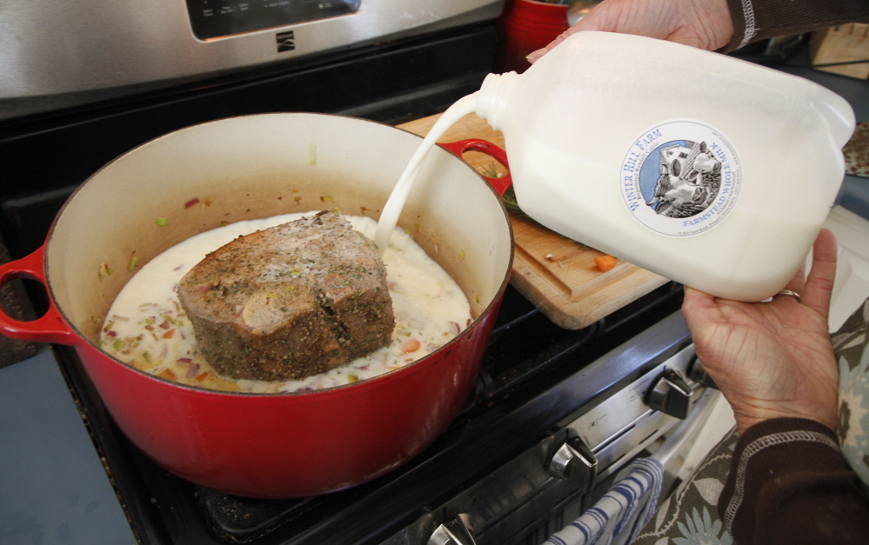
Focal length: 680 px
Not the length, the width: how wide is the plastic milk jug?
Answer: about 0.150 m
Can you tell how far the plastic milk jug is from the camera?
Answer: about 0.452 m
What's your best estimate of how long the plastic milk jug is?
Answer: about 0.245 m
